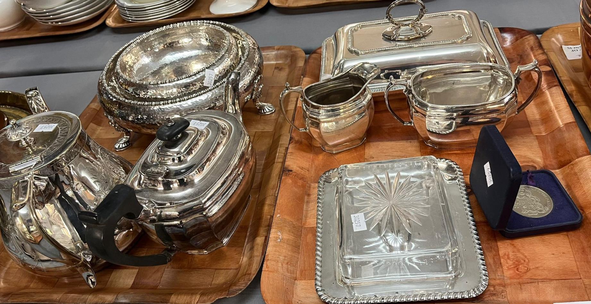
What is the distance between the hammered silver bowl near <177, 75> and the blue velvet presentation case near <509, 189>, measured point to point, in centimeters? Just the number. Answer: 49.2
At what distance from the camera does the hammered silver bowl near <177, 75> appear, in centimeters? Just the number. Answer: 89.5
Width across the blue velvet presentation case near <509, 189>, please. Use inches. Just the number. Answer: 2.9
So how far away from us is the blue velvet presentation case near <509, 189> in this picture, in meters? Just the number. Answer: 0.620
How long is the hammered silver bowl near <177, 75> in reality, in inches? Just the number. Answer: 9.2
